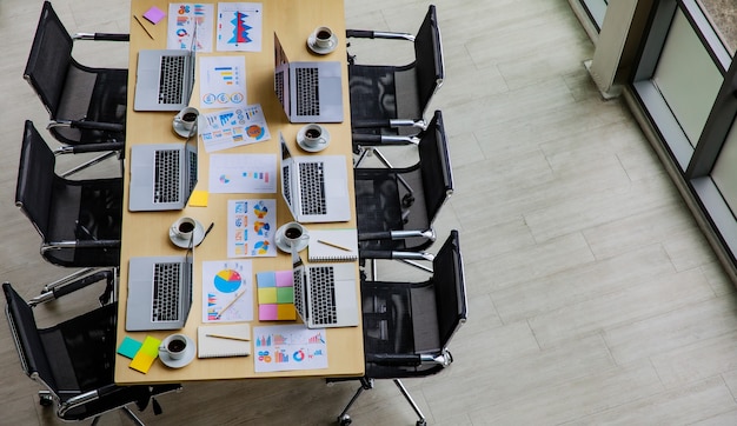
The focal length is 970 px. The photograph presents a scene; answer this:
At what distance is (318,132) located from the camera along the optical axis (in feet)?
15.8

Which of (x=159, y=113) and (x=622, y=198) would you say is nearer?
(x=159, y=113)

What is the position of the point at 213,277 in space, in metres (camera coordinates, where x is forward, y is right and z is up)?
(4.37, -0.70, -0.29)

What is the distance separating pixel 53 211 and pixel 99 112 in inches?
25.8

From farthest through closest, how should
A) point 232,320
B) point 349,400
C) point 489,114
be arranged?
point 489,114
point 349,400
point 232,320

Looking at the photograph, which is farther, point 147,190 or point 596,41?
point 596,41

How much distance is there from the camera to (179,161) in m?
4.68

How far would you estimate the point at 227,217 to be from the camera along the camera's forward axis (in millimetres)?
4539

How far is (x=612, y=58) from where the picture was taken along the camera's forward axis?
594 centimetres

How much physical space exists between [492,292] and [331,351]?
1.46 metres

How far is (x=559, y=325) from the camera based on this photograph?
5.30 metres

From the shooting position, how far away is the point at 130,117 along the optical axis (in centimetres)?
482

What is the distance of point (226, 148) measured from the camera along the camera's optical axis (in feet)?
15.5

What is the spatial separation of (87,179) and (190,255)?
4.17ft

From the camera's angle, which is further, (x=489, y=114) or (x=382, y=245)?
(x=489, y=114)

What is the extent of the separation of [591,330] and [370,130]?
5.38 feet

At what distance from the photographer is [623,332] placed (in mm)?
5289

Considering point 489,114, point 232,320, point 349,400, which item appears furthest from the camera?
point 489,114

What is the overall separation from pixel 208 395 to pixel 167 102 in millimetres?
1530

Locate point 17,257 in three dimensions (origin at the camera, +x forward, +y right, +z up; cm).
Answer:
(541, -197, -25)

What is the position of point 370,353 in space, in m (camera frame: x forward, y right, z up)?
(4.54, 0.01, -0.66)

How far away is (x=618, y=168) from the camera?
5859 millimetres

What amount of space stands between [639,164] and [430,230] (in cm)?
174
